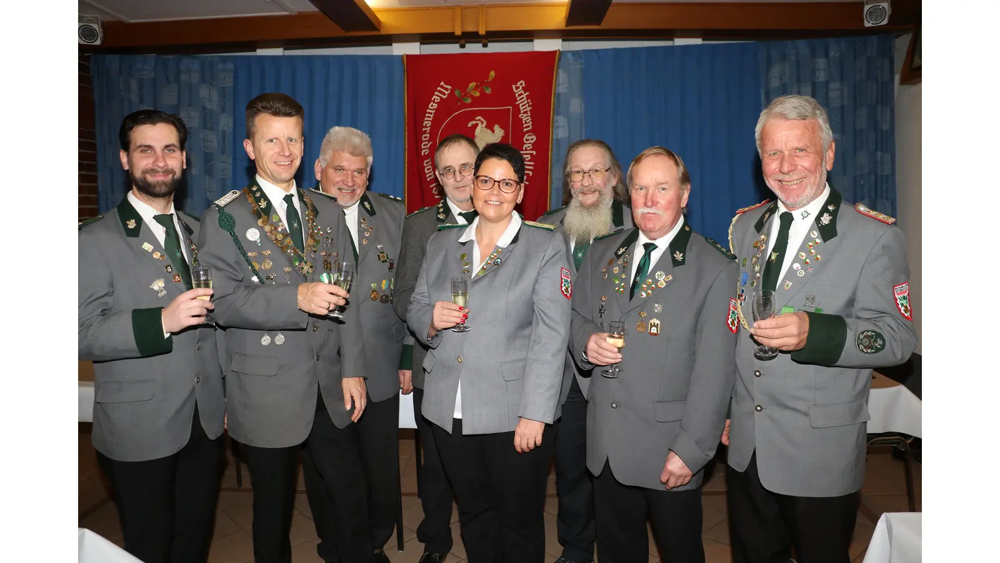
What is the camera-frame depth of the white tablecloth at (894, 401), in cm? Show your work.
Edge pixels: (877, 372), (877, 433)
True span across the view ~ 29.1 cm
Apparent span = 433 - 372 = 61 px
Focal length ~ 650 px
Depth = focal length * true span / apparent span = 650 * 29.1 / 61 = 310.1 cm
